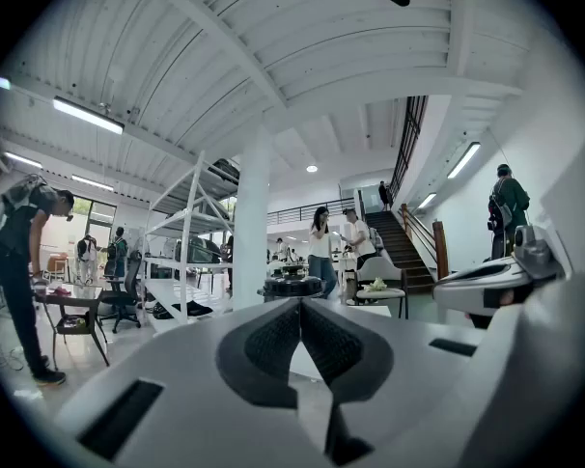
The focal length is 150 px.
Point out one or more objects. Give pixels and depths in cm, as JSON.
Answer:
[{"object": "cooker", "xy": [293, 288], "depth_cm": 52.4}]

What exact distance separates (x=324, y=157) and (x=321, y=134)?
138.3cm

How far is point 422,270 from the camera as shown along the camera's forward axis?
241.6 centimetres

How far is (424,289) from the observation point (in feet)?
6.90

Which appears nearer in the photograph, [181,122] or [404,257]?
[181,122]

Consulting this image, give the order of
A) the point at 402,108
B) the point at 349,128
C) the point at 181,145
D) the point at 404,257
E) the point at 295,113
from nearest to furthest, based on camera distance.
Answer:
the point at 295,113, the point at 181,145, the point at 404,257, the point at 402,108, the point at 349,128

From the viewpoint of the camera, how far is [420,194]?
3557 millimetres

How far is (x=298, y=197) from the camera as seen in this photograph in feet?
24.80

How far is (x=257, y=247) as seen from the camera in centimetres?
133.4

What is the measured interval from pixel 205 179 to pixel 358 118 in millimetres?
6173

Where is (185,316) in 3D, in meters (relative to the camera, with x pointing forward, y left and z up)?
(0.881, 0.799, -0.620)

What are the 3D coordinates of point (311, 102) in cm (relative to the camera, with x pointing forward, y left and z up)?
(124.4, -19.5, 143.1)

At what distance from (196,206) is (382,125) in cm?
721.1

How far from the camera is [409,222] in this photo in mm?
3703

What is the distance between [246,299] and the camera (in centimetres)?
118.1

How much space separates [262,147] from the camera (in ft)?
4.92

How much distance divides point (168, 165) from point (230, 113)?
2.02 meters

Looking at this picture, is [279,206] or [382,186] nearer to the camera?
[382,186]
